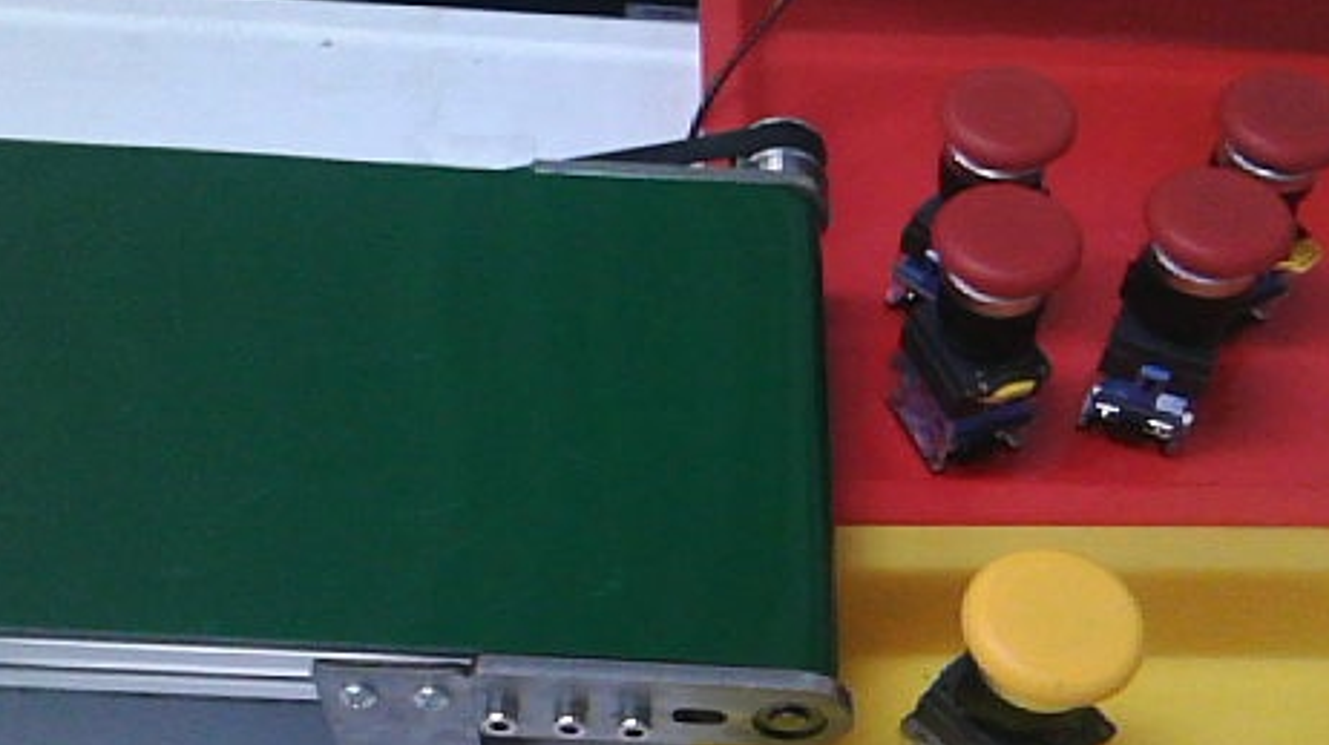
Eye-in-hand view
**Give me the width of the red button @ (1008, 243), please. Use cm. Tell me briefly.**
Edge to edge, the red button @ (1008, 243) spans 3.6 centimetres.

